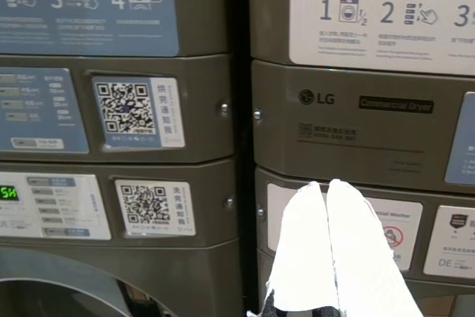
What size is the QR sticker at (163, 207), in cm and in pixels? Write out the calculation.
Real size ≈ 9.8 cm
Endpoints: (121, 208), (192, 207)
Size in pixels = sqrt((192 - 121)^2 + (208 - 207)^2) = 71 px
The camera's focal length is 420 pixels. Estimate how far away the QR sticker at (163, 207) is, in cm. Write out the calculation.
Depth = focal length * real size / size in pixels = 420 * 9.8 / 71 = 58.0 cm
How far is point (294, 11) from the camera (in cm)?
41.1
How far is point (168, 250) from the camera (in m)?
0.612
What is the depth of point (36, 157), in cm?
53.1
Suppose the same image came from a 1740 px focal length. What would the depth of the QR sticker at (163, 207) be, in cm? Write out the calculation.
Depth = focal length * real size / size in pixels = 1740 * 9.8 / 71 = 240.2 cm
